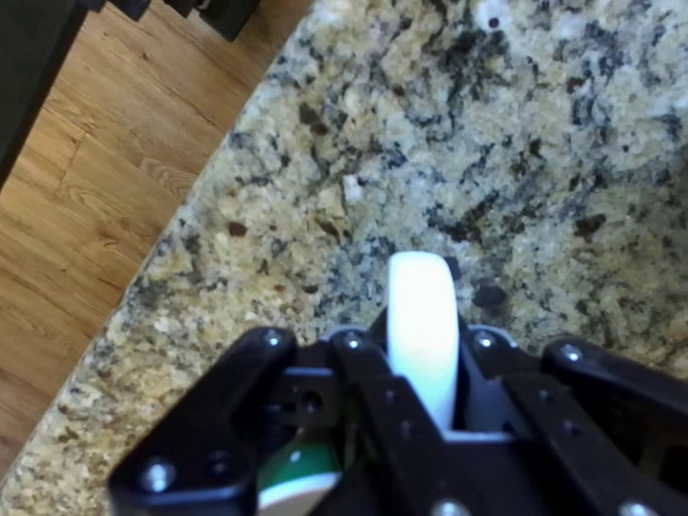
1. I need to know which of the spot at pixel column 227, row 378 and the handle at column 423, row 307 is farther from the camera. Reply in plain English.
The handle at column 423, row 307 sits farther back.
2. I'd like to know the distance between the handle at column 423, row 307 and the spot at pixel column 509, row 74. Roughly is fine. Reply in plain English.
They're about 89 mm apart.
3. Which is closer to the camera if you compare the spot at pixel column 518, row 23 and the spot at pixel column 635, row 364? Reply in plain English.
Going with the spot at pixel column 635, row 364.
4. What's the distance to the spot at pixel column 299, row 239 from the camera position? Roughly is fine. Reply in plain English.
The spot at pixel column 299, row 239 sits about 207 mm away.
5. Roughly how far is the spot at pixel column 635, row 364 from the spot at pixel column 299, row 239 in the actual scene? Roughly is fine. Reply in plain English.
About 124 mm, straight-line.
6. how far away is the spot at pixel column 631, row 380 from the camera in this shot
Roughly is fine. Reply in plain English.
About 112 mm.
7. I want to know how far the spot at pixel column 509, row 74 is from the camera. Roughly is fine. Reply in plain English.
It's about 175 mm away.
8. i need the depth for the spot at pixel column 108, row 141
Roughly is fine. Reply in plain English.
Maybe 1102 mm.
